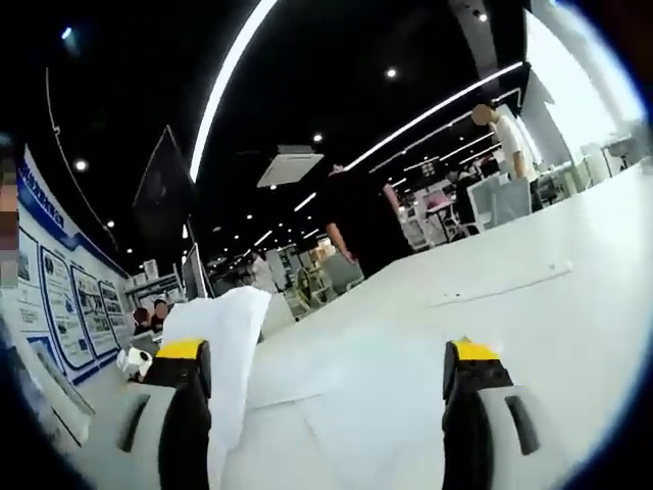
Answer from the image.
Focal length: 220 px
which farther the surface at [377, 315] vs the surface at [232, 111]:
surface at [232, 111]
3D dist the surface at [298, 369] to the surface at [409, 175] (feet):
9.5
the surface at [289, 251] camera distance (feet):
17.5
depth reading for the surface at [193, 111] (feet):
5.6
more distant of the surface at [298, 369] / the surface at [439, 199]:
surface at [439, 199]
